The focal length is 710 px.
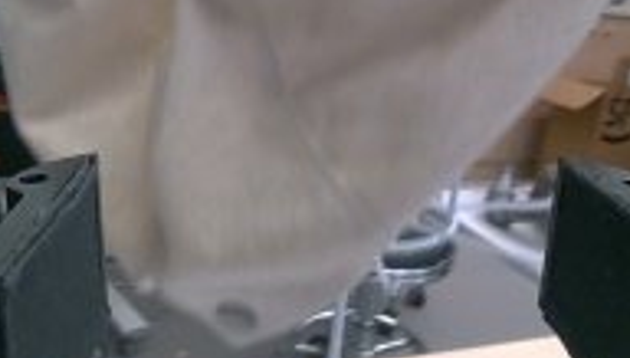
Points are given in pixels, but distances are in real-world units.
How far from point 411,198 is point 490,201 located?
2.81 meters

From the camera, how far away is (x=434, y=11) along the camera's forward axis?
0.553 feet

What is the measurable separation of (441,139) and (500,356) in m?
0.52

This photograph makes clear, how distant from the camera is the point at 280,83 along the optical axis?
0.18 m

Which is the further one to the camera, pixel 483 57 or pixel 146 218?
pixel 146 218

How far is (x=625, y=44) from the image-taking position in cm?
357.0

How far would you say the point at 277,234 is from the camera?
0.19m

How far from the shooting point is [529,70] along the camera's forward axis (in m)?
0.17

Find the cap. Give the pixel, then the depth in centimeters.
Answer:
(316, 24), 17.4 centimeters

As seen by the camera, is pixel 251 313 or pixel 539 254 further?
pixel 539 254

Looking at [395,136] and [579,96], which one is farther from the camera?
[579,96]

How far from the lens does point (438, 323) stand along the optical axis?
205.7cm

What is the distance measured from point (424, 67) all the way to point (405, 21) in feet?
0.04

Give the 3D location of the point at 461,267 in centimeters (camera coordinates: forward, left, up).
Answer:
(244.6, -48.3, -29.7)

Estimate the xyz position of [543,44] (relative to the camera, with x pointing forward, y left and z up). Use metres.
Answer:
(0.170, -0.053, 0.031)

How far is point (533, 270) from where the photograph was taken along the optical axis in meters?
2.48

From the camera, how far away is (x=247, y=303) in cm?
20.3
